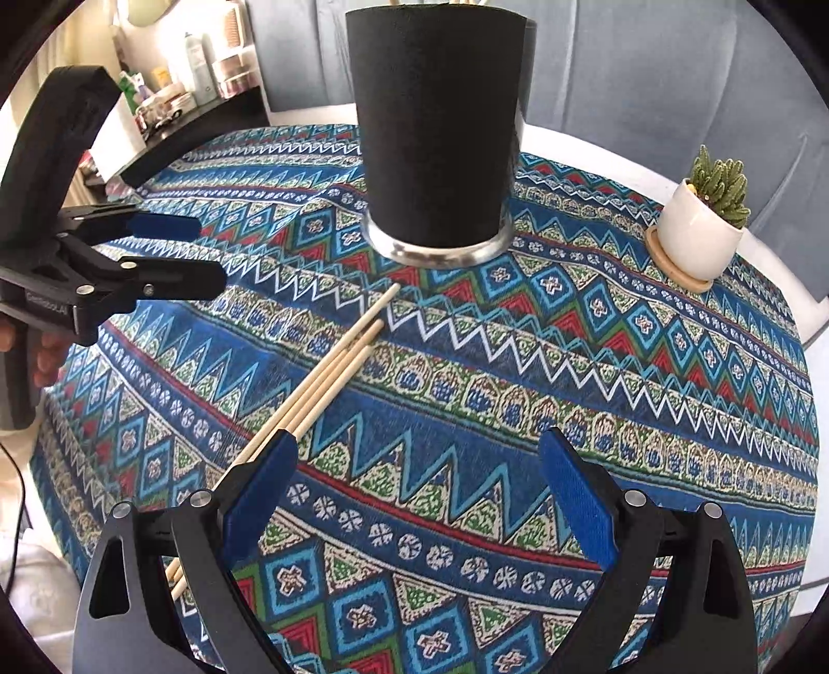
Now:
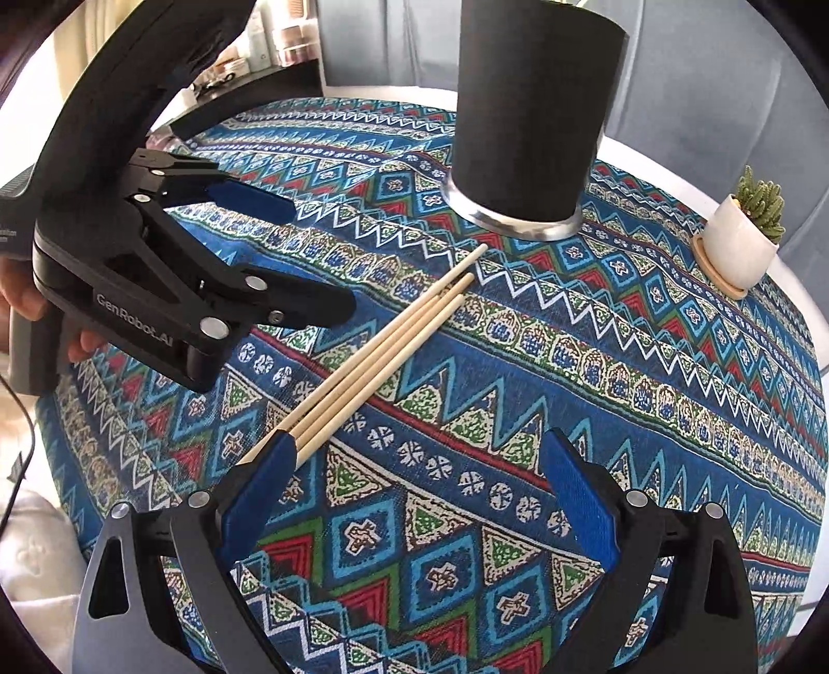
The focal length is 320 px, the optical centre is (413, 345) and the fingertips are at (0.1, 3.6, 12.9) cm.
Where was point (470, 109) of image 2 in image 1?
[373, 130]
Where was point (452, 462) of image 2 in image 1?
[362, 515]
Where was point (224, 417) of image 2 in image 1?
[176, 478]
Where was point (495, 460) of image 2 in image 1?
[402, 513]
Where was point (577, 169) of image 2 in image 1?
[492, 185]
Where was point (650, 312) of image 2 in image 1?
[589, 330]
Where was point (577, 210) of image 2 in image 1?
[507, 224]
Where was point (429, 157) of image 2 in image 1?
[352, 188]
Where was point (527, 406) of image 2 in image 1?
[436, 456]
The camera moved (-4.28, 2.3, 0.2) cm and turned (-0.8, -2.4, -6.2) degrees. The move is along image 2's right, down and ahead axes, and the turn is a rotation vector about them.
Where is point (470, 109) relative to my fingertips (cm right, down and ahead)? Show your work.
In image 1: (373, 130)
Lens distortion: too large to triangulate
Depth: about 16.0 cm
Right of the camera: about 3.6 cm
Down from the camera: about -14.9 cm
Offset = (right, down, depth) - fingertips = (3.6, -14.9, 16.0) - (0.1, 3.6, 12.9) = (3.5, -18.5, 3.1) cm
Is that point where the fingertips would close? no
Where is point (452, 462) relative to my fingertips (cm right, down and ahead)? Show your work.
In image 1: (362, 515)
Lens distortion: too large to triangulate
Depth: about 12.9 cm
Right of the camera: about 1.6 cm
Down from the camera: about 5.0 cm
Offset = (right, down, depth) - fingertips = (1.6, 5.0, 12.9) - (0.1, 3.6, 12.9) = (1.5, 1.4, 0.0) cm
Is that point where the fingertips would close? maybe
